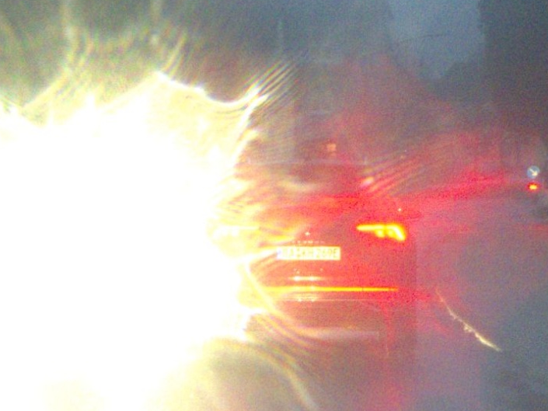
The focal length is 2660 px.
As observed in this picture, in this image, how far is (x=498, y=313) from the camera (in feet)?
69.0

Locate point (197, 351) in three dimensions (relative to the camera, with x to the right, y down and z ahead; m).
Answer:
(-0.61, 1.15, 21.11)

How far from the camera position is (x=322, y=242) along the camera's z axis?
2106cm

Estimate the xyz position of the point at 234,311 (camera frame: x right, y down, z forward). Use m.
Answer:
(-0.31, 0.83, 21.04)

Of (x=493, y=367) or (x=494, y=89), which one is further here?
(x=494, y=89)

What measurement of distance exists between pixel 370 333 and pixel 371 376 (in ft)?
1.12

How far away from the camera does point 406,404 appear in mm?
20894

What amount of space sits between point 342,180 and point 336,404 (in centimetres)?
176

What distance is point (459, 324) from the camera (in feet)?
69.4

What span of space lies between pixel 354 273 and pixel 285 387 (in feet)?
3.41

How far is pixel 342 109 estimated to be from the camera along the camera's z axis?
68.9ft

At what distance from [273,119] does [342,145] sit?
1.90 feet

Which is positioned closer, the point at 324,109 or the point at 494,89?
the point at 324,109

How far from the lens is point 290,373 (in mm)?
20919

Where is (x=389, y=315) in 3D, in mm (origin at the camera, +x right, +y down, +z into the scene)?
(910, 861, 20979)

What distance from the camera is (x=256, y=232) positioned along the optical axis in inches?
832

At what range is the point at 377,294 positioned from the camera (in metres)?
21.0

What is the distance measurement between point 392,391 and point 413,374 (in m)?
0.24

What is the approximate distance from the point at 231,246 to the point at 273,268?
0.38 meters

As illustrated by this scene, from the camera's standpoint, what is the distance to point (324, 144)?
21.0m
